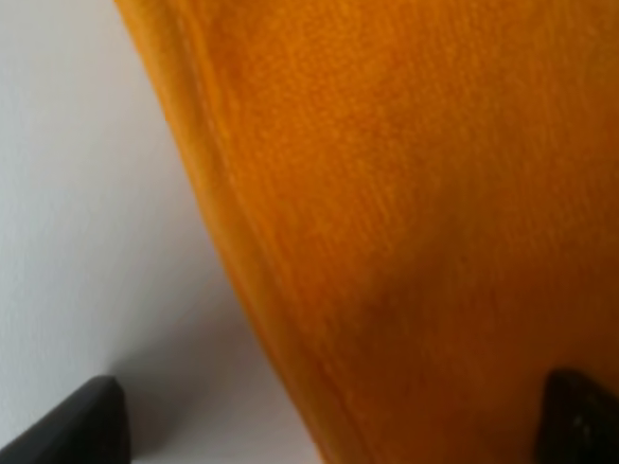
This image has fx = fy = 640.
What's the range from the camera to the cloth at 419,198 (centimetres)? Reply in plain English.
Looks like 10 centimetres.
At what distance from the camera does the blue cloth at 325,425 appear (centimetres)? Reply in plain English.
There isn't a blue cloth in this view.
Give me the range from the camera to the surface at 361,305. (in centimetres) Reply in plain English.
Around 10 centimetres.
